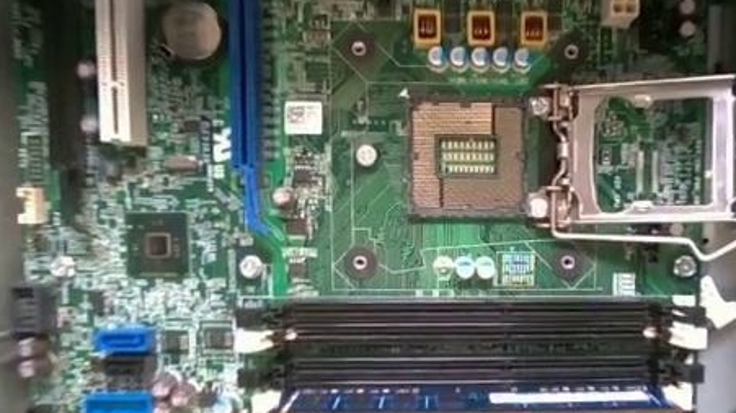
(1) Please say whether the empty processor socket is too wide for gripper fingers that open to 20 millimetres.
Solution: Yes.
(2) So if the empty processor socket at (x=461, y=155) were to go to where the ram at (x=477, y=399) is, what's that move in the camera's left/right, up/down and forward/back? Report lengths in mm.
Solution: 5 millimetres to the right / 84 millimetres down / 9 millimetres back.
